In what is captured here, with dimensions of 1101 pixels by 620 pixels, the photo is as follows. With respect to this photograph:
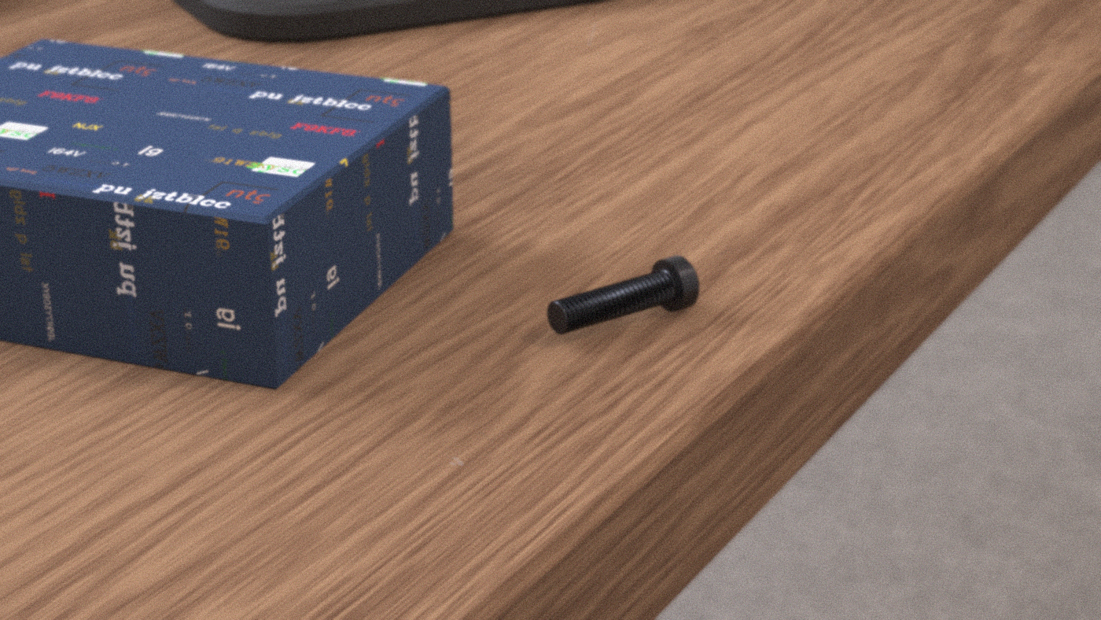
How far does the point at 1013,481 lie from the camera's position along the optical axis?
1558 millimetres

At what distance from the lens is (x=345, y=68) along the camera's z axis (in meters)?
0.455

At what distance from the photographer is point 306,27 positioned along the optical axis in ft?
1.546

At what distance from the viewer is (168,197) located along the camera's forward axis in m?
0.295

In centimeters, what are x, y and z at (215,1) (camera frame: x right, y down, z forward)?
(-8.4, -7.8, 47.7)

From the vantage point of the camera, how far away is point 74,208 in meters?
0.299

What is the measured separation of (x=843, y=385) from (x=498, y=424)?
8.2 centimetres

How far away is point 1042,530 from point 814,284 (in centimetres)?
121.1

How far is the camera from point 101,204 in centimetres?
29.7

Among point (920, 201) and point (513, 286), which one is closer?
point (513, 286)

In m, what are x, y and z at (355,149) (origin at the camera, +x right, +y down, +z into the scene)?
(-0.033, -0.027, 0.316)

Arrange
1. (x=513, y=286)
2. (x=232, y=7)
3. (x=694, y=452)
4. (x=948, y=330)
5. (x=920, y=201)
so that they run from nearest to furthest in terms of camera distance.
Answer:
1. (x=694, y=452)
2. (x=513, y=286)
3. (x=920, y=201)
4. (x=232, y=7)
5. (x=948, y=330)

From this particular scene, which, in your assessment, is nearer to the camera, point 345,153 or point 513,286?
point 345,153

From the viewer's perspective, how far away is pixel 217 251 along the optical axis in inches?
11.51

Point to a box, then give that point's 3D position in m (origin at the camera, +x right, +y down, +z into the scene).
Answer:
[208, 205], at (-0.053, -0.016, 0.292)

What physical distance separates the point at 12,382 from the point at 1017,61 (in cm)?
26.5

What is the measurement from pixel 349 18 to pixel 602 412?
0.210 meters

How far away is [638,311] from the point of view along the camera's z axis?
32.2cm
